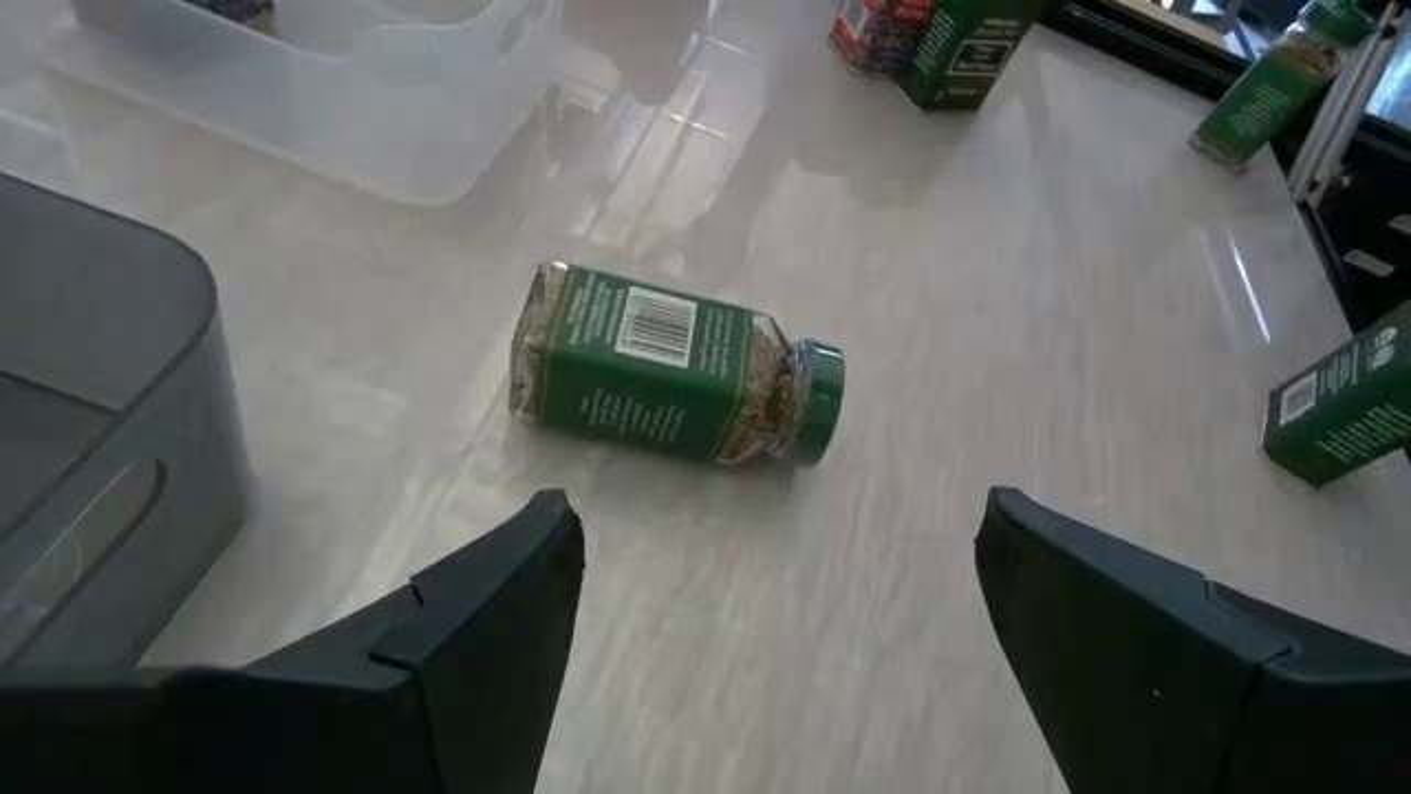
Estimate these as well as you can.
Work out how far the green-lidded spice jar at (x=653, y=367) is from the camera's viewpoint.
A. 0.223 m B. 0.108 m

A

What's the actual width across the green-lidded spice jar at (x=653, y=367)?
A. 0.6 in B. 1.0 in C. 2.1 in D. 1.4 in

C

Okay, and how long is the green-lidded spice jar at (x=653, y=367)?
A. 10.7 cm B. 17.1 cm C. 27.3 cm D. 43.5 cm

A

